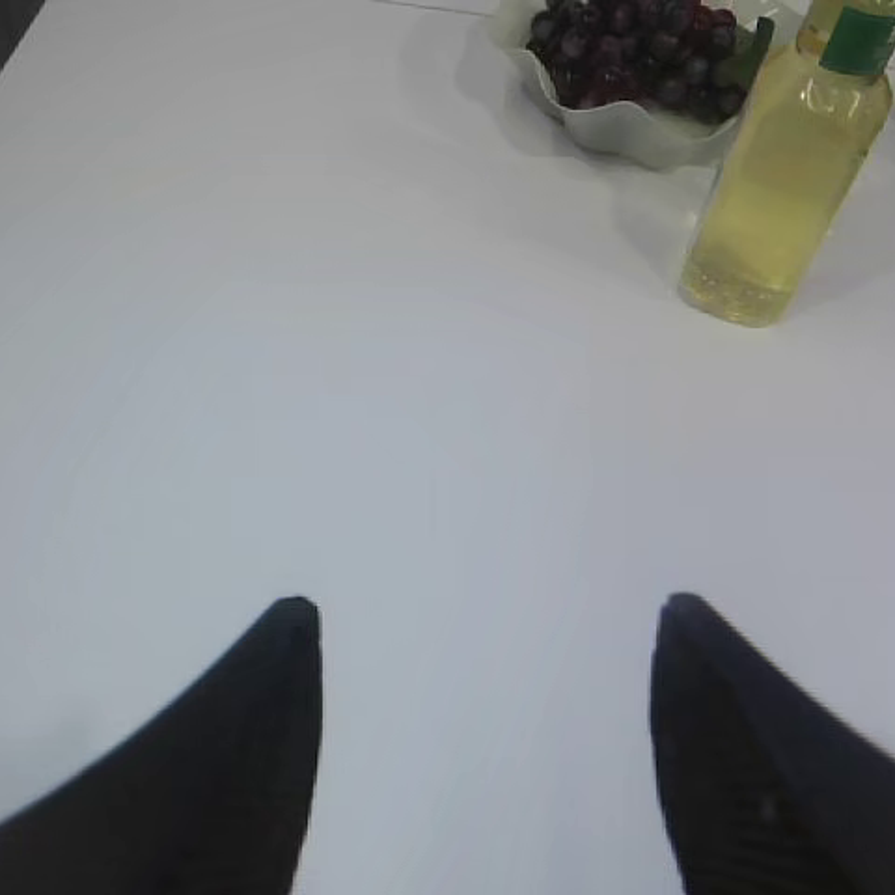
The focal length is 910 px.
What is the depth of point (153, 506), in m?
0.40
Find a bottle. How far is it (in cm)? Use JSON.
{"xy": [819, 101], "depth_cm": 41.1}
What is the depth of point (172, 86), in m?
0.59
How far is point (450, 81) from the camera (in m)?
0.63
